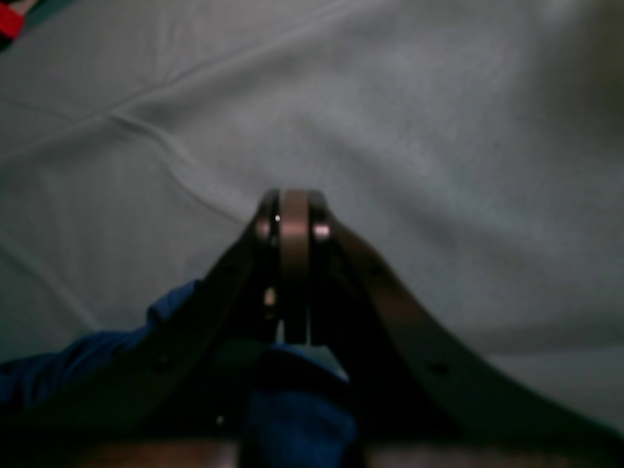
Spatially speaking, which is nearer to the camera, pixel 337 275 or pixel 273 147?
pixel 337 275

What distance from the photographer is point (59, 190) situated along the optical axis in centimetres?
30.9

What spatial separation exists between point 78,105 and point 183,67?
12.2 cm

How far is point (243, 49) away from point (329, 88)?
0.088 m

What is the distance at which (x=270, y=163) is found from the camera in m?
0.240

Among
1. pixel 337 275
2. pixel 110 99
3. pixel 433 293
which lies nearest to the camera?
pixel 337 275

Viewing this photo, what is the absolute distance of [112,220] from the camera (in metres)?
0.278

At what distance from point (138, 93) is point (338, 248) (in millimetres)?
292

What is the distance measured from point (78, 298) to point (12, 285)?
0.086 m

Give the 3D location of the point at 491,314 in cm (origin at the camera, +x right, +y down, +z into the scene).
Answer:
(8.6, 3.9, 17.3)

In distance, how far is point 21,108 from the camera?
14.46 inches

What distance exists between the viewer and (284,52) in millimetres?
260

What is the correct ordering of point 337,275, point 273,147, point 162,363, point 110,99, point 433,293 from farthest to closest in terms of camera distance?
point 110,99 > point 273,147 > point 433,293 > point 337,275 > point 162,363

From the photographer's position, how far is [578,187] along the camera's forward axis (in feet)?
0.571

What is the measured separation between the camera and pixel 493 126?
196mm

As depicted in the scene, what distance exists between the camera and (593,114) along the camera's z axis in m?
0.180

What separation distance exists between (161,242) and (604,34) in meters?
0.292

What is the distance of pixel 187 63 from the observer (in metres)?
0.294

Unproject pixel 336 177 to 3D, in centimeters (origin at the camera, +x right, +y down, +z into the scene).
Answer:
(1.5, -3.5, 22.0)

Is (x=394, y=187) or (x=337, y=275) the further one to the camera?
(x=394, y=187)

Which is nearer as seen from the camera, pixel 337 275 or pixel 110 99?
pixel 337 275

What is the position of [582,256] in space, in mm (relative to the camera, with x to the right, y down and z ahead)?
(124, 10, 167)

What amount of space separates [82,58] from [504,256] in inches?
16.28
